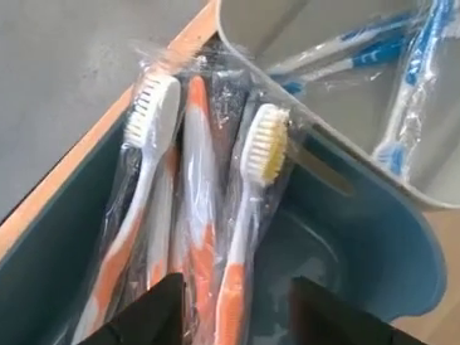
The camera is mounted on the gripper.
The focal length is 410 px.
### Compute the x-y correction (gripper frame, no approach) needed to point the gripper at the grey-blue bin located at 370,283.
Go 71 millimeters to the right and 37 millimeters down.

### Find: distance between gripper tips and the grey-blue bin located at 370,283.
It's 114 millimeters.

